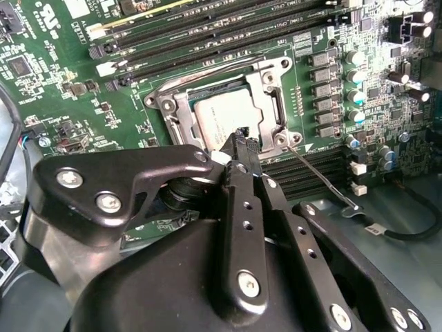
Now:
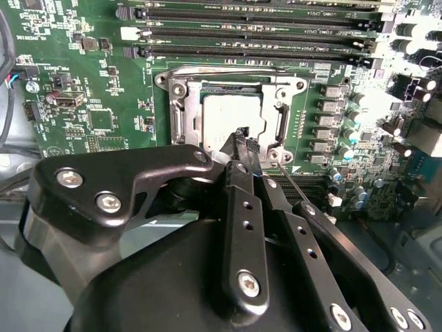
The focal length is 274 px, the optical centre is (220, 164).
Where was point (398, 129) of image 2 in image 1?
[405, 75]
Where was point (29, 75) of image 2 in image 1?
[38, 133]
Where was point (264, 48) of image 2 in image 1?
[236, 39]
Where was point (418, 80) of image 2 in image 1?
[411, 17]
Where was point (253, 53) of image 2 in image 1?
[227, 48]
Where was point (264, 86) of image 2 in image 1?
[247, 76]
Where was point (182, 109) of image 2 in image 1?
[177, 122]
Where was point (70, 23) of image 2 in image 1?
[57, 76]
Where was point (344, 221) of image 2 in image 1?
[377, 186]
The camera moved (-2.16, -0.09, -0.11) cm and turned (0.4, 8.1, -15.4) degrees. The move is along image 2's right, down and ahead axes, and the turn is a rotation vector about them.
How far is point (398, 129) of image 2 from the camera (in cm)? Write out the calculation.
Same point in image 1: (405, 75)
Lens distortion: small
Corrected for the turn = (405, 75) rotated by (-0.4, -8.1, 15.4) degrees = (368, 127)
Disparity in x = 368 - 398 = -30 px
Pixels from centre = 368 - 220 = 148 px
Depth = (focal length * move right - pixels from centre * move ahead) / disparity = (274 * (-2.16) - 148 * (-0.11)) / (-30) = (-591.84 - (-16.28)) / (-30) = -575.56 / (-30) = 19.2 cm
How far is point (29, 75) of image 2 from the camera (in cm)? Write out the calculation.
Same point in image 1: (38, 133)
Lens distortion: small
Corrected for the turn = (38, 133) rotated by (-0.4, -8.1, 15.4) degrees = (-6, 74)
Disparity in x = -6 - 29 = -35 px
Pixels from centre = -6 - 220 = -226 px
Depth = (focal length * move right - pixels from centre * move ahead) / disparity = (274 * (-2.16) - (-226) * (-0.11)) / (-35) = (-591.84 - 24.86) / (-35) = -616.7 / (-35) = 17.6 cm
